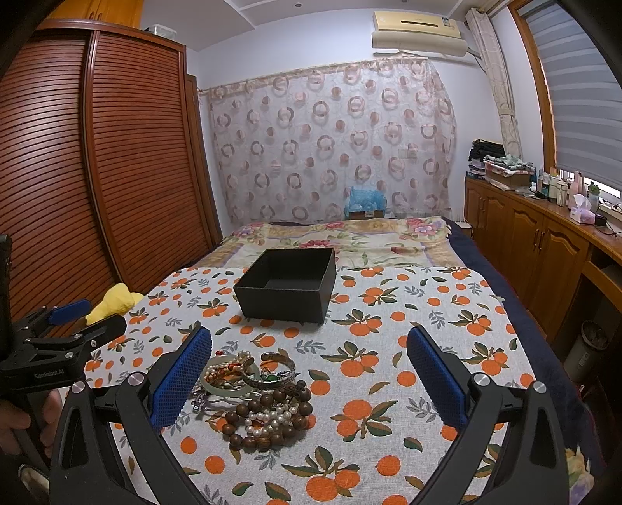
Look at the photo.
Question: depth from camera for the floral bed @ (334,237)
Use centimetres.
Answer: 140

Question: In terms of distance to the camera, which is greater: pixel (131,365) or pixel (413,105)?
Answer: pixel (413,105)

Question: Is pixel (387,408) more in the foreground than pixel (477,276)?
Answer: yes

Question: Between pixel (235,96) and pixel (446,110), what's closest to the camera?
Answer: pixel (446,110)

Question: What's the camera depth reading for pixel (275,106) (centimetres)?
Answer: 186

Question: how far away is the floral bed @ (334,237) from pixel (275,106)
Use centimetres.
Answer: 145

